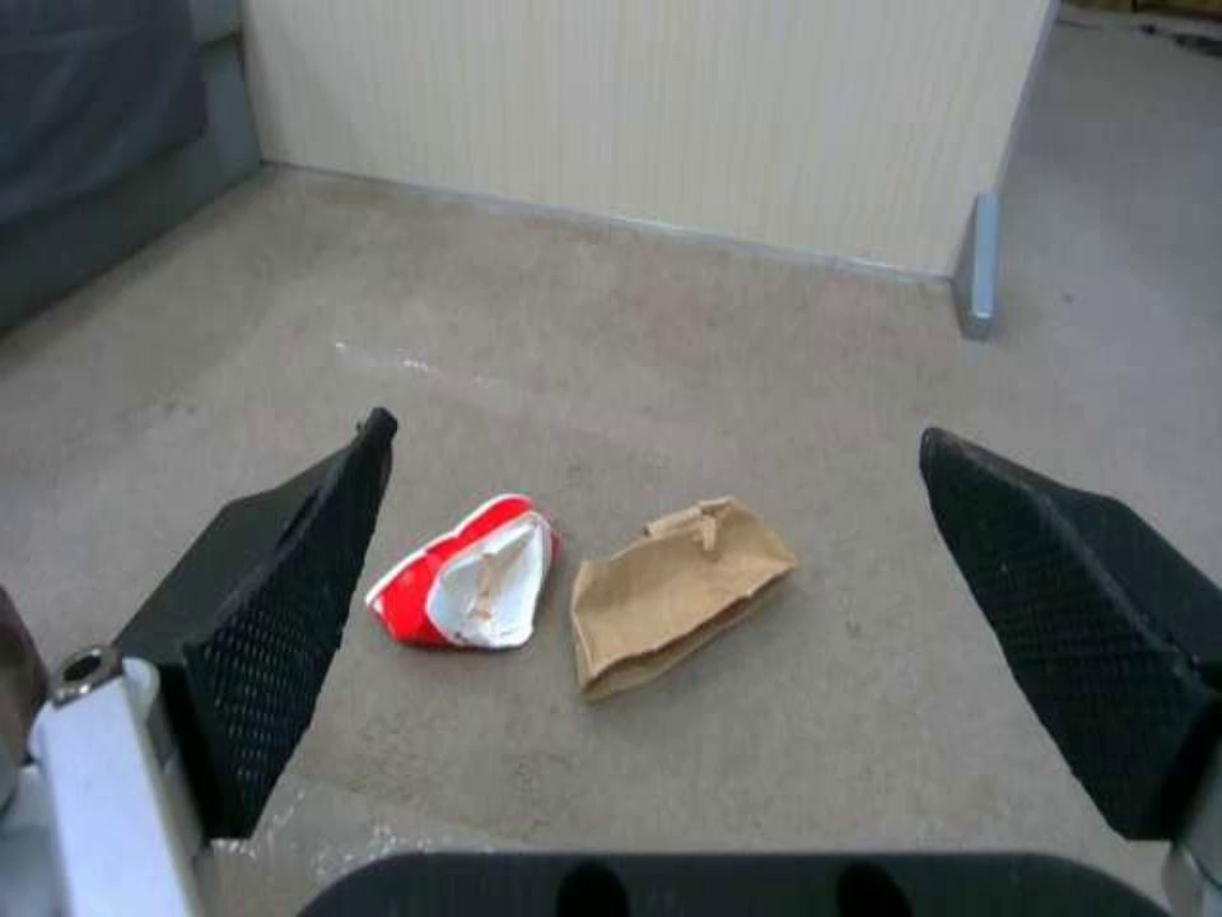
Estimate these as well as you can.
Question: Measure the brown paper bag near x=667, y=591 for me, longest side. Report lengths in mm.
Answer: I'd say 192 mm.

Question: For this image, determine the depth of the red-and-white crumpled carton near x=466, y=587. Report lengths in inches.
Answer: I'd estimate 19.6 in.

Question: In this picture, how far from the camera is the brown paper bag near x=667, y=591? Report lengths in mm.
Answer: Its depth is about 518 mm.

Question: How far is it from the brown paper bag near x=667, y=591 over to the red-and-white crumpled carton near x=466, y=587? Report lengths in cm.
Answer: About 16.4 cm.

